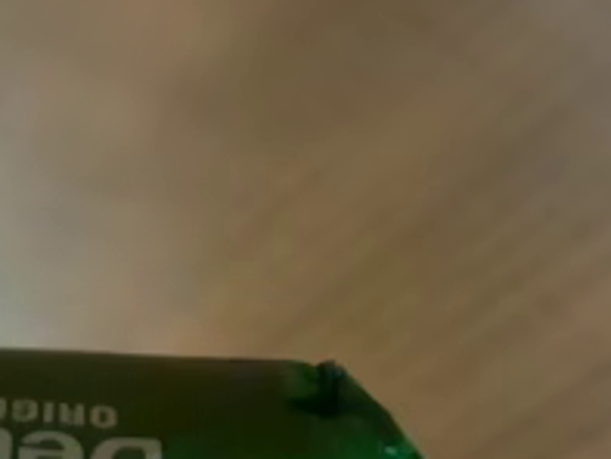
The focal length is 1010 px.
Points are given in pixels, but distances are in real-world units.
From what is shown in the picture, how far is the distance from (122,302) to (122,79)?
34 mm

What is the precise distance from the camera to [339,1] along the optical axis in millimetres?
137

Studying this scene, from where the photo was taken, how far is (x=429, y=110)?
14.2 cm

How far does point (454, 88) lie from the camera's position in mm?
141

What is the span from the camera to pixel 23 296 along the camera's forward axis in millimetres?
151

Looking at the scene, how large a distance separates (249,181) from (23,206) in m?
0.033

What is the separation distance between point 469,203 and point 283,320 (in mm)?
30

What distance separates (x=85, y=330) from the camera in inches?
6.01

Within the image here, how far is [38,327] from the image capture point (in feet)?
0.500

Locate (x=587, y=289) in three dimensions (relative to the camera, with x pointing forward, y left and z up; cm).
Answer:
(15.1, -3.6, -0.9)

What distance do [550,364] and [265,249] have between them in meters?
0.043

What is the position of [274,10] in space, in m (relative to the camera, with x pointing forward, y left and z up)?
(0.137, 0.005, 0.028)

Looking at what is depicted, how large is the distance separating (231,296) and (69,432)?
88 millimetres

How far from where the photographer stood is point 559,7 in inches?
5.43

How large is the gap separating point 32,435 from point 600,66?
10.0cm

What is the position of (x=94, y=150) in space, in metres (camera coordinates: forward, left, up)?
(0.143, 0.030, 0.011)

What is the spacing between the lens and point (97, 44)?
0.452ft

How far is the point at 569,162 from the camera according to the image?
0.145 m
